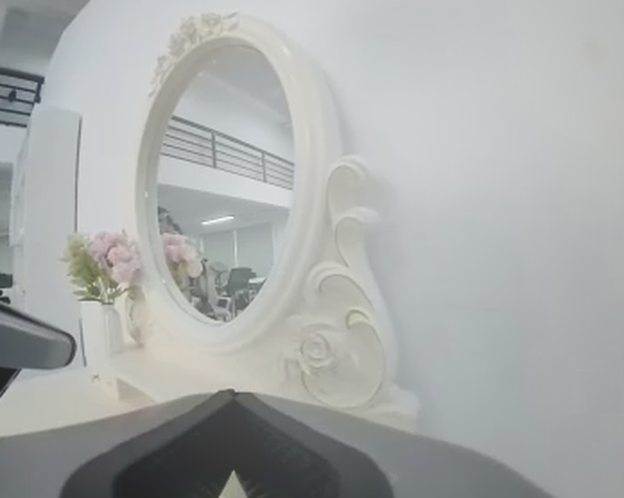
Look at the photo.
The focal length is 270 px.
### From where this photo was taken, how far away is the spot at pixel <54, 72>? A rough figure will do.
roughly 1.59m

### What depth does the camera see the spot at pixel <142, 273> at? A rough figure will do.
roughly 0.54m

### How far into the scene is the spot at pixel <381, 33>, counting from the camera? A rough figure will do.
roughly 0.36m

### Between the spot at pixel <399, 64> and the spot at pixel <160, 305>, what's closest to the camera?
the spot at pixel <399, 64>

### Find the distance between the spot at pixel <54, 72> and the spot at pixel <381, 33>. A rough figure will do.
roughly 3.08m

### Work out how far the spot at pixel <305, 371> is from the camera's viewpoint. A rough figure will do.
roughly 0.34m

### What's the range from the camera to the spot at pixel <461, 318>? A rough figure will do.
roughly 0.32m

